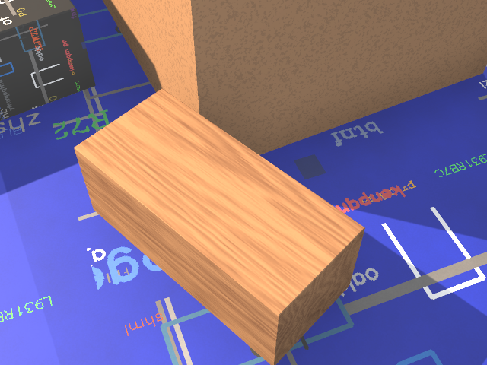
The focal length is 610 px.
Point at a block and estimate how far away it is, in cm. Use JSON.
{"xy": [221, 221], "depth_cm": 26.3}
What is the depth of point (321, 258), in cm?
25.1
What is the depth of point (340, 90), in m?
0.34
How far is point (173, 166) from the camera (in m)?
0.28
